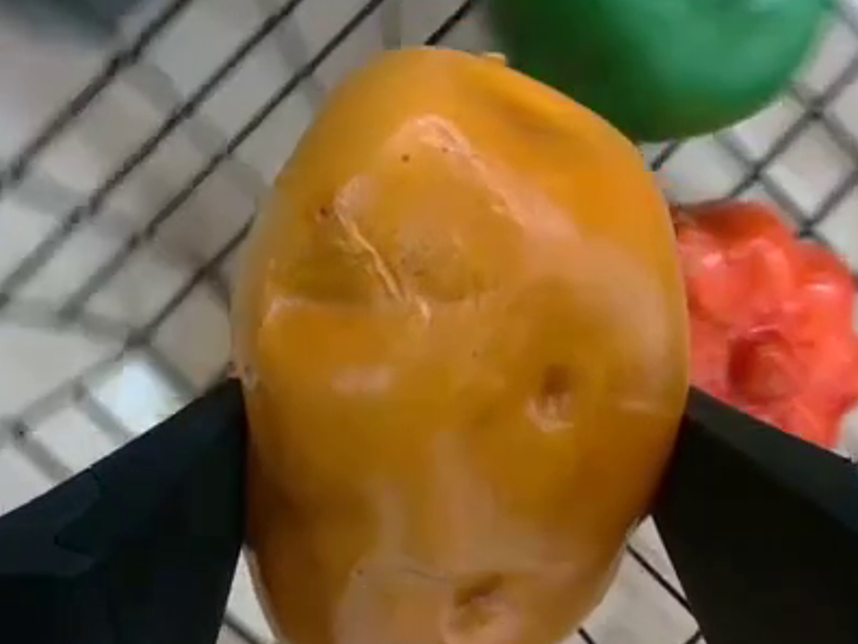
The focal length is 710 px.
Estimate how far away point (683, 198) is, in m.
0.22
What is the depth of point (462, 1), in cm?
21.4
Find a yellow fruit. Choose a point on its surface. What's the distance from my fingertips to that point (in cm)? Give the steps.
Where the fingertips would meet: pixel (465, 416), depth ~ 10.9 cm
Yellow fruit: pixel (460, 300), depth ~ 7.8 cm
Forward = object depth - fingertip depth = 7.8 - 10.9 = -3.1 cm
Right of the fingertips ~ -0.4 cm
Down from the fingertips ~ -1.8 cm
Straight-line distance = sqrt(forward**2 + right**2 + down**2) = sqrt((-3.1)**2 + (-0.4)**2 + (-1.8)**2) = 3.6 cm
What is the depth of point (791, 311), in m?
0.17
